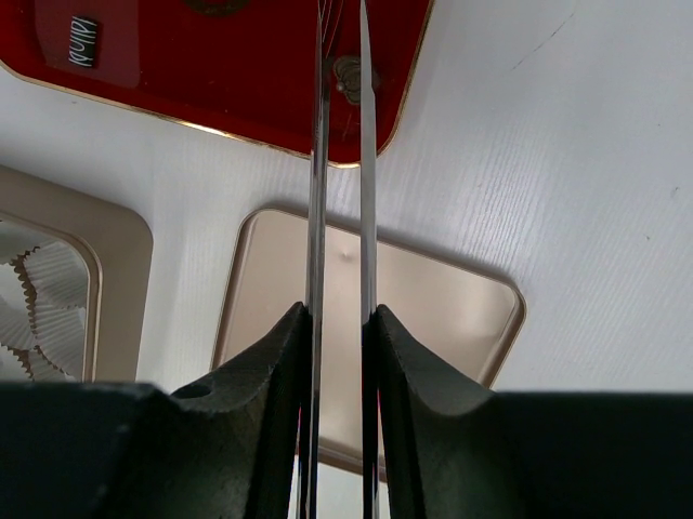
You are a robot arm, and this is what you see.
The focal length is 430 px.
[INFO] which farther the point at (190, 361) vs the point at (507, 351): the point at (190, 361)
[INFO] distance from the point at (256, 261) to the point at (190, 361): 104 millimeters
[INFO] camera range to the point at (635, 221): 241 millimeters
[INFO] the point at (138, 79) distance from viewpoint: 247 millimeters
